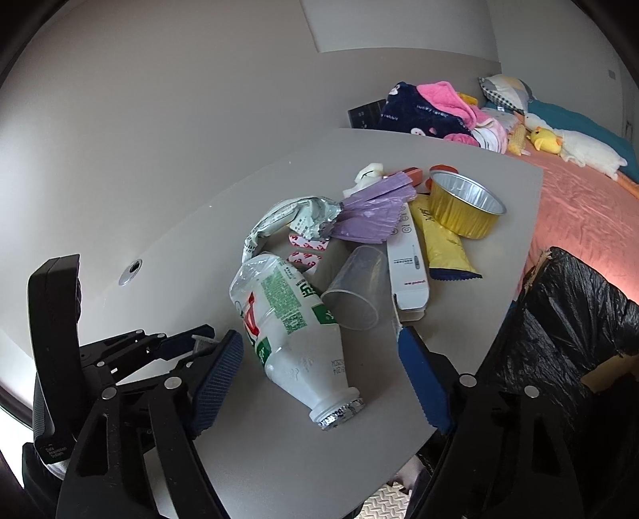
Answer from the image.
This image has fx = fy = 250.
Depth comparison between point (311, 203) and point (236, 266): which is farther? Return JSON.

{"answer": "point (236, 266)"}

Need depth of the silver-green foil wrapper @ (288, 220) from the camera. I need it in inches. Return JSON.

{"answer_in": 8.0}

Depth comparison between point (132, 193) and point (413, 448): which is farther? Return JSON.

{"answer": "point (132, 193)"}

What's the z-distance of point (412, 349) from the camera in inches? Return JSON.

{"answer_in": 3.8}

